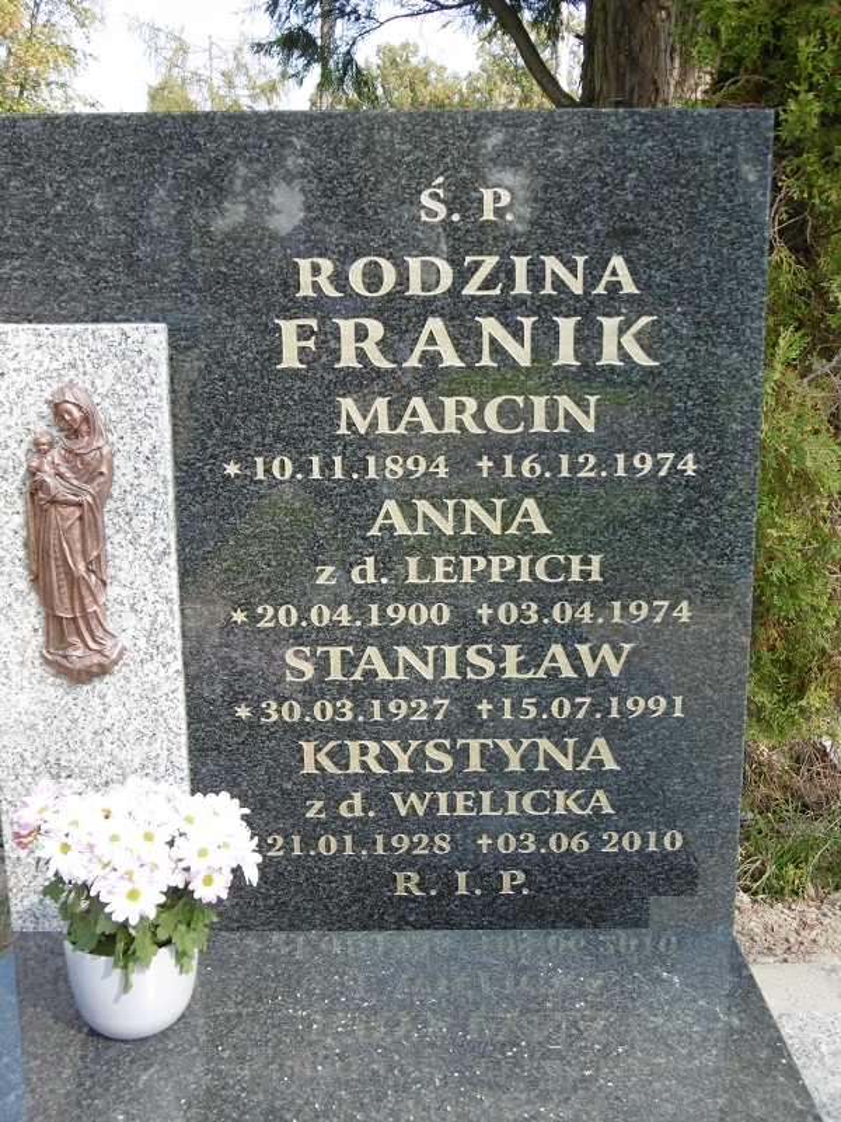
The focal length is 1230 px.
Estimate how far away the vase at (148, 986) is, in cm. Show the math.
Opposite edges: (67, 979), (195, 979)
Actual size ≈ 13.7 cm
Apparent size = 195 - 67 = 128 px
Depth = focal length × actual size / apparent size = 1230 × 13.7 / 128 = 131.6 cm
